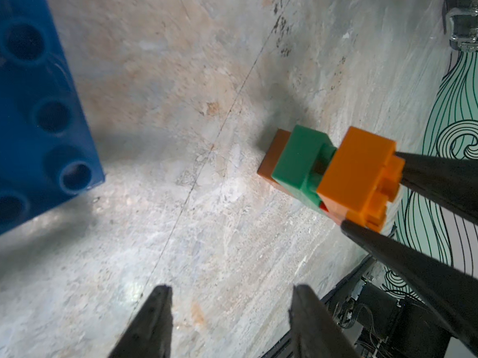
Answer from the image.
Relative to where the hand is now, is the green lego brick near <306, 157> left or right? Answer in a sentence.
In the photo, the green lego brick near <306, 157> is found to the right of the gripper.
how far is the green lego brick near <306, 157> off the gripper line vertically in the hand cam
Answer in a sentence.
In the gripper frame, the vertical correction needed to align with the green lego brick near <306, 157> is 15 mm up.
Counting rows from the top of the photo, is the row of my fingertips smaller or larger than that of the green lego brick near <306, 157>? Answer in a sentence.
The row number is larger for the fingertips.
